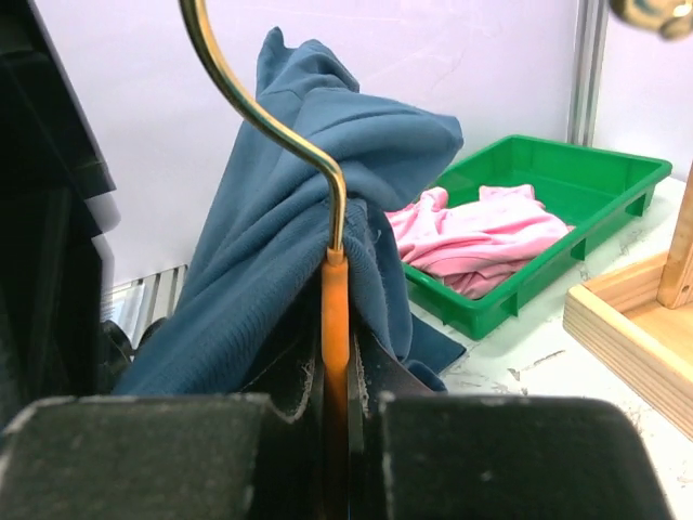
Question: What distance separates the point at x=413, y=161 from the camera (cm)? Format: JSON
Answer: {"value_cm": 14.5}

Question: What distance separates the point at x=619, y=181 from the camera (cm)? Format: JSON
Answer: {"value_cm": 58.4}

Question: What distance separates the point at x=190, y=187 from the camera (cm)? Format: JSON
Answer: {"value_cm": 63.8}

